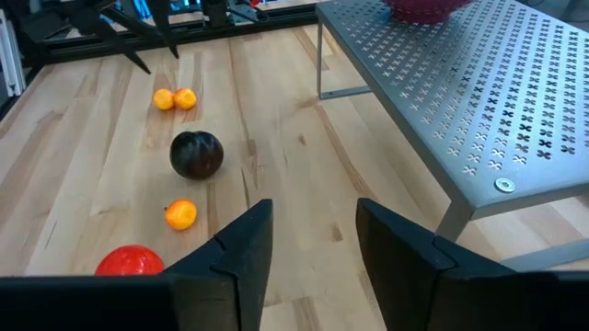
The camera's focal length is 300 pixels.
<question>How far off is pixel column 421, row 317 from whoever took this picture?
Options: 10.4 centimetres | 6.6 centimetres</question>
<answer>6.6 centimetres</answer>
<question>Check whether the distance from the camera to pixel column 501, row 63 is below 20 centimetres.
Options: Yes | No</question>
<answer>No</answer>
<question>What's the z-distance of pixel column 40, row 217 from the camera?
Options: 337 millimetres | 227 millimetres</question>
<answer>337 millimetres</answer>
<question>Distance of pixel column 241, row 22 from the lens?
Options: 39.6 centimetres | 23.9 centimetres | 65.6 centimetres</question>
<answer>65.6 centimetres</answer>
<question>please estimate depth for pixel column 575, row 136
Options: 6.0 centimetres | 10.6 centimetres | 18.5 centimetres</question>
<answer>18.5 centimetres</answer>
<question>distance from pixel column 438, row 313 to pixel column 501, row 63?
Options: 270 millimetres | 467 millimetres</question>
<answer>270 millimetres</answer>
